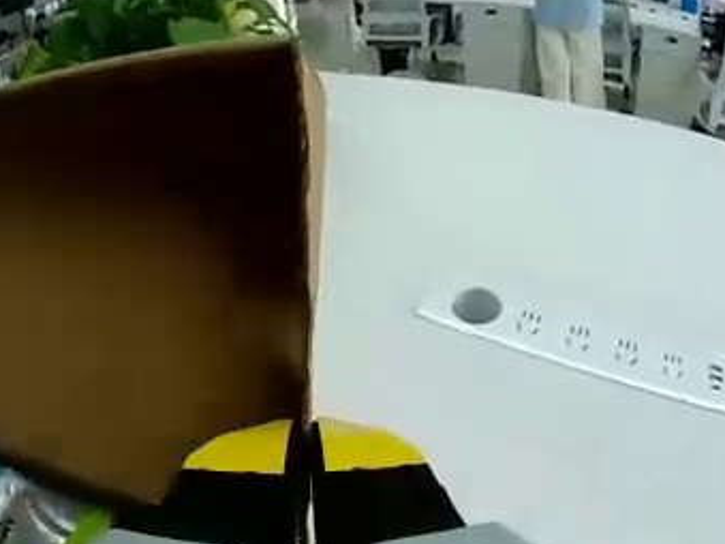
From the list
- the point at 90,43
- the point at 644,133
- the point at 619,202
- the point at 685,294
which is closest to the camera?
the point at 685,294

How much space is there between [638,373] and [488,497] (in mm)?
148

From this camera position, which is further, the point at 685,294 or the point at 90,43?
the point at 90,43

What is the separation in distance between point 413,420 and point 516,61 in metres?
2.845

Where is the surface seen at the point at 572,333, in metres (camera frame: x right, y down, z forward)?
(0.162, 0.050, 0.320)

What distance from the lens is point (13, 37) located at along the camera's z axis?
3.892 metres

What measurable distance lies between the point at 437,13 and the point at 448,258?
304.7cm

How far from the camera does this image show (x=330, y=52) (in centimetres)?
404.9

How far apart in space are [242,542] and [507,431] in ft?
0.767

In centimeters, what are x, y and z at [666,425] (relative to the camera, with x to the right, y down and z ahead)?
(20.8, 10.8, 24.3)

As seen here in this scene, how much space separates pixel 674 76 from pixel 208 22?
260.6 centimetres

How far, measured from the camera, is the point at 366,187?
516 millimetres

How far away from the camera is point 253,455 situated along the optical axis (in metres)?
0.092

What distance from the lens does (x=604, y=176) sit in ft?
1.658

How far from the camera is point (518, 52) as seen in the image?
2.503m

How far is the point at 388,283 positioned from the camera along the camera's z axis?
0.381 meters

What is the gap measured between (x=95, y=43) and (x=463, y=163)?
46.0 cm

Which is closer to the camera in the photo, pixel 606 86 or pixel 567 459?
pixel 567 459

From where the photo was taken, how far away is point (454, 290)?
0.368m

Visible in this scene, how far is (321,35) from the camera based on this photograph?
4.278 m

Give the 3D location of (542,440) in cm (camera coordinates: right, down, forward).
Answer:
(11.4, 10.6, 25.3)

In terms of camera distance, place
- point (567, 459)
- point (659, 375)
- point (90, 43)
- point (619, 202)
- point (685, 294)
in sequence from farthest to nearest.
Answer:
1. point (619, 202)
2. point (90, 43)
3. point (685, 294)
4. point (659, 375)
5. point (567, 459)

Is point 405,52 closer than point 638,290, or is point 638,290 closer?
point 638,290
